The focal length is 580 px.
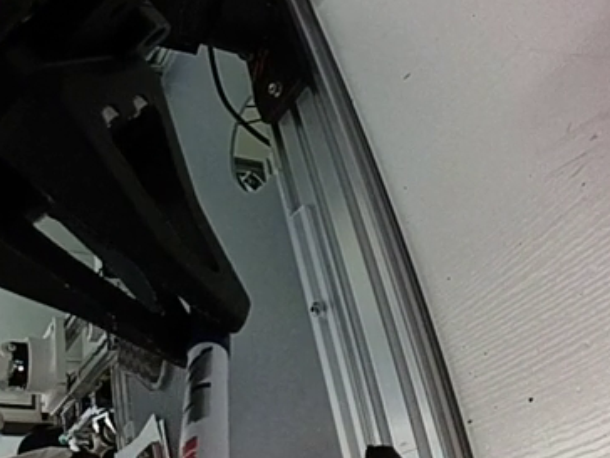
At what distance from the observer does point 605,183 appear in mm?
269

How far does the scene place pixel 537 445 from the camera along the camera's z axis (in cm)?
28.1

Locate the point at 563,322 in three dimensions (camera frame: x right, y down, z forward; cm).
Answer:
(13.6, 5.0, 28.1)

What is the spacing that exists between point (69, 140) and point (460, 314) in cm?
27.7

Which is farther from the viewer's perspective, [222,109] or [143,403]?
[143,403]

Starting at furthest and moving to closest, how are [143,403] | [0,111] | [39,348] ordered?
[39,348] > [143,403] > [0,111]

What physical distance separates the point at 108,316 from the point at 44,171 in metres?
0.04

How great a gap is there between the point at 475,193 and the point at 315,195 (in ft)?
0.51

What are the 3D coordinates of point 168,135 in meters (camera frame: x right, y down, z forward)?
(-0.038, -0.026, 0.158)

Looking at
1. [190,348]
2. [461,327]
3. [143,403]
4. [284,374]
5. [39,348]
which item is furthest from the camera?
[39,348]

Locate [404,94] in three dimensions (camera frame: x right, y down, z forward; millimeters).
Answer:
(72, -94, 399)

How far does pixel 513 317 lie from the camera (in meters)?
0.31

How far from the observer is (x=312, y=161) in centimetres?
47.5

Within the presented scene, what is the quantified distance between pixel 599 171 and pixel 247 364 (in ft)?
1.15

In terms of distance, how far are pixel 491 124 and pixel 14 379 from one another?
95.4cm

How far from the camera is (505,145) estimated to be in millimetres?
325

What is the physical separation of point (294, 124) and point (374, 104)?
9.4 centimetres

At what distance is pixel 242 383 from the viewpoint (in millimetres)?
516

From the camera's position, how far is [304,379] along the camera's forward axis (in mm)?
440

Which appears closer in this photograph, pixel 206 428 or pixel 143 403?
pixel 206 428

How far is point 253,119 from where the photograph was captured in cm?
56.0

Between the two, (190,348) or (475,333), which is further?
(475,333)

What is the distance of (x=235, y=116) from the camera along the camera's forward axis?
571 millimetres
